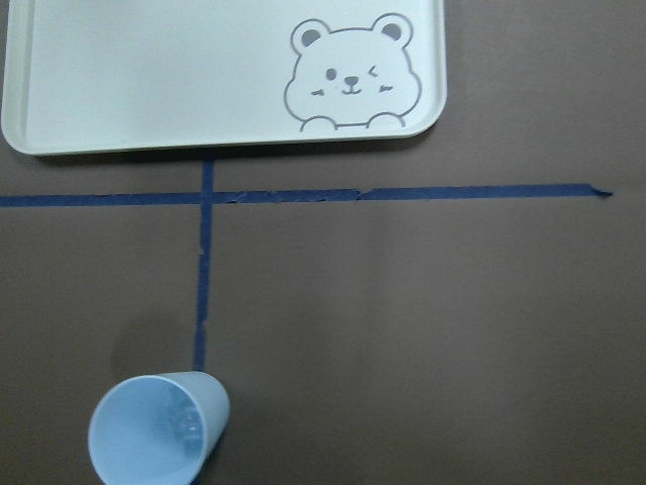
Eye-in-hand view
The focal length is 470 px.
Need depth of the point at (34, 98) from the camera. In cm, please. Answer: 41.6
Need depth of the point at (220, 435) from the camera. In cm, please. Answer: 36.9
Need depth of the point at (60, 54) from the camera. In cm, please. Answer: 41.9
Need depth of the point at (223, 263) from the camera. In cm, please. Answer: 38.4
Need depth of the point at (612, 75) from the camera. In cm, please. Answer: 36.7
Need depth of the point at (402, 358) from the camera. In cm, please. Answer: 36.1
